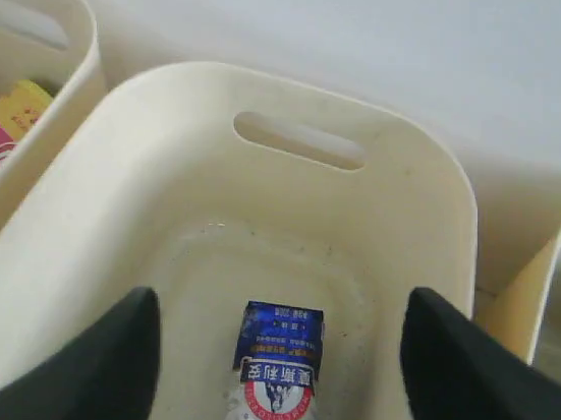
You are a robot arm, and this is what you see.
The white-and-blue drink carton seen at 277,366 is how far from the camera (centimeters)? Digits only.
26.5
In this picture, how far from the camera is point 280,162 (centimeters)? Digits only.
29.6
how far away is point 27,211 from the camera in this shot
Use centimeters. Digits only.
20.0
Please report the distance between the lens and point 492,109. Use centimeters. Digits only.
22.7
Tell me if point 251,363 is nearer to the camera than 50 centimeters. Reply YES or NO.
YES
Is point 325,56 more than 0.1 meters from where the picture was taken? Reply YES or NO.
YES
